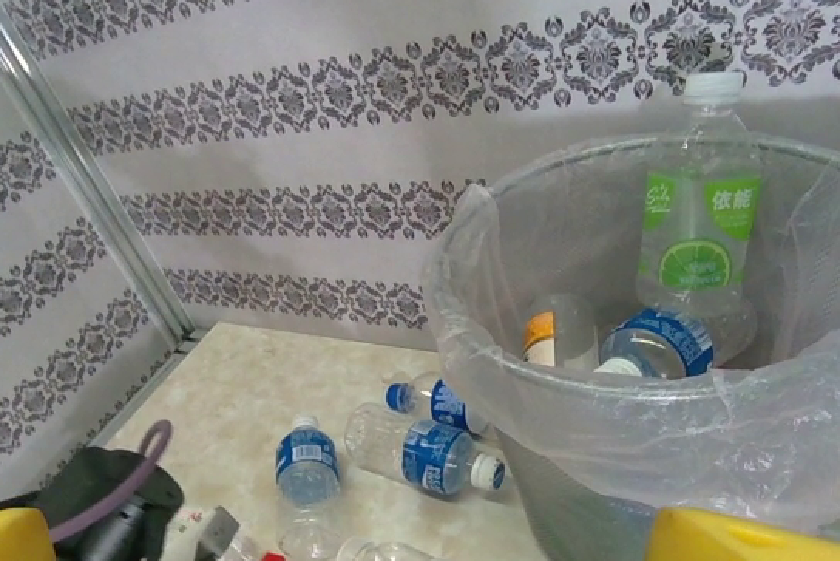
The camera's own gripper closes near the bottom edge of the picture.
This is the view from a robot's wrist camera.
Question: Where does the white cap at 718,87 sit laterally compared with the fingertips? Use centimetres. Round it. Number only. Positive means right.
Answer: 23

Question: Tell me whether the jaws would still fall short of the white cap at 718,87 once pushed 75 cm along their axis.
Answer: no

